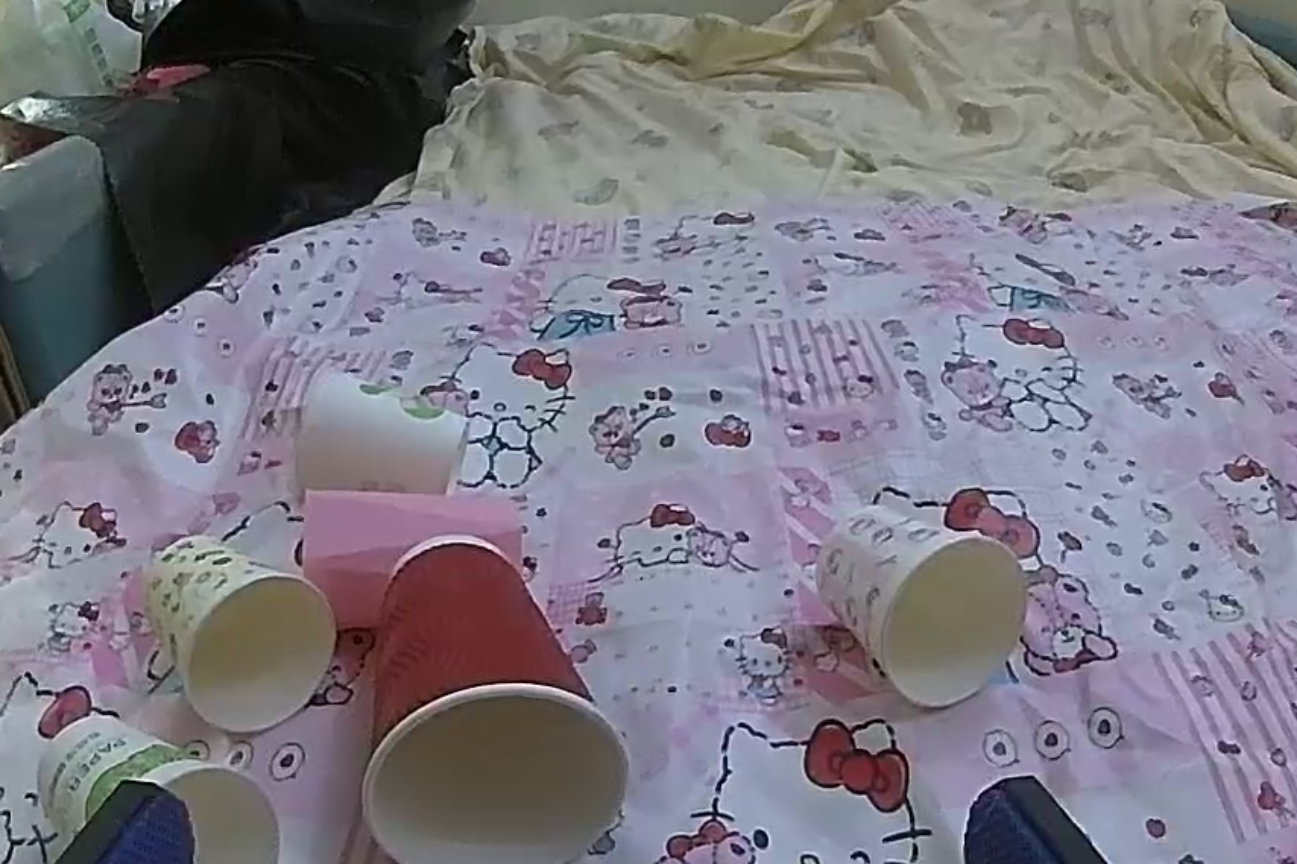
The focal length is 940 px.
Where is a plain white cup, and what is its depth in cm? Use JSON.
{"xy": [925, 597], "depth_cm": 32.6}
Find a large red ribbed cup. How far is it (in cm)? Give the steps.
Position in the image: (495, 769)
Opposite edges: (374, 708), (606, 717)
Apparent size = √((606 - 374)² + (717 - 708)²) = 232 px
Real size ≈ 7.3 cm
Depth = focal length · real size / apparent size = 940 · 7.3 / 232 = 29.6 cm
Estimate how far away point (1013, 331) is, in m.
0.565
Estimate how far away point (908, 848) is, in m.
0.301
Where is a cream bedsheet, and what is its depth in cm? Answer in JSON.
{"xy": [1044, 76], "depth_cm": 111.7}
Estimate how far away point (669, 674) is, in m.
0.380
